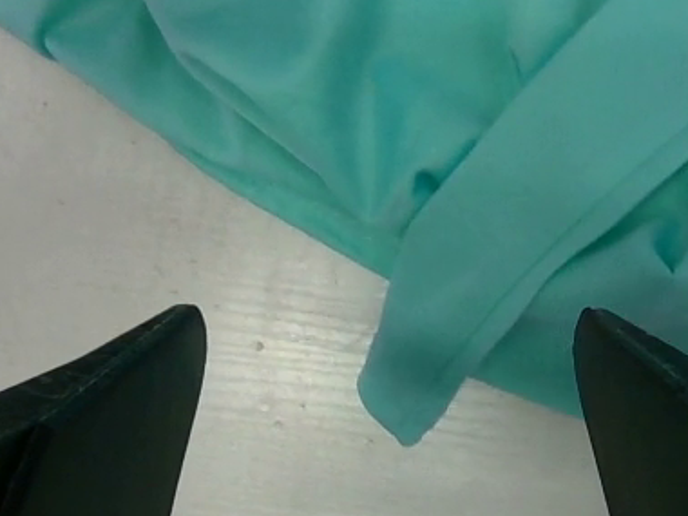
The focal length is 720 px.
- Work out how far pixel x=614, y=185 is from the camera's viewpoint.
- 18.8 centimeters
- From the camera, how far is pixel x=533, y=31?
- 20.0 centimeters
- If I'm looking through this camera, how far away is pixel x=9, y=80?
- 26.2 centimeters
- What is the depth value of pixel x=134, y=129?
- 25.1 centimeters
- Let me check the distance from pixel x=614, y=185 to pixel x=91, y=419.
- 14.5 centimeters
